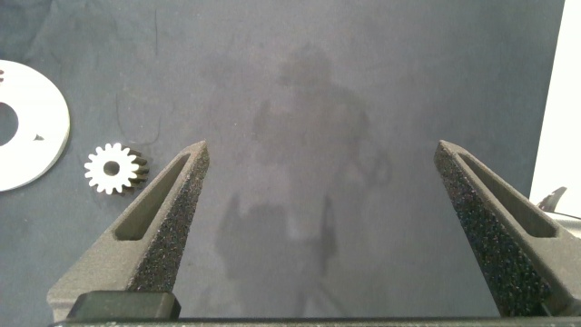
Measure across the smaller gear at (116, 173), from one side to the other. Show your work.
Real size: about 4.9 cm
Edge pixels: (116, 143), (116, 193)
Apparent size = 193 - 143 = 50 px
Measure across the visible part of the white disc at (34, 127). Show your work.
Real size: about 11.6 cm
Edge pixels: (34, 70), (34, 179)
Apparent size = 179 - 70 = 109 px
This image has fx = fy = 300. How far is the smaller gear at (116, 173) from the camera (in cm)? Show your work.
Distance = focal length * real size / apparent size = 300 * 4.9 / 50 = 29.4 cm
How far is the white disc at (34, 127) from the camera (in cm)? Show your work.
Distance = focal length * real size / apparent size = 300 * 11.6 / 109 = 31.9 cm
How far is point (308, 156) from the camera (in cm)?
34.5
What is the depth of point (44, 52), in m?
0.326
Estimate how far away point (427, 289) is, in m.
0.343
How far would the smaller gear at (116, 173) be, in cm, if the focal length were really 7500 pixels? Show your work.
Distance = focal length * real size / apparent size = 7500 * 4.9 / 50 = 735.0 cm
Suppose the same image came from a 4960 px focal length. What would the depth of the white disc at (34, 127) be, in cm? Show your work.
Distance = focal length * real size / apparent size = 4960 * 11.6 / 109 = 527.9 cm
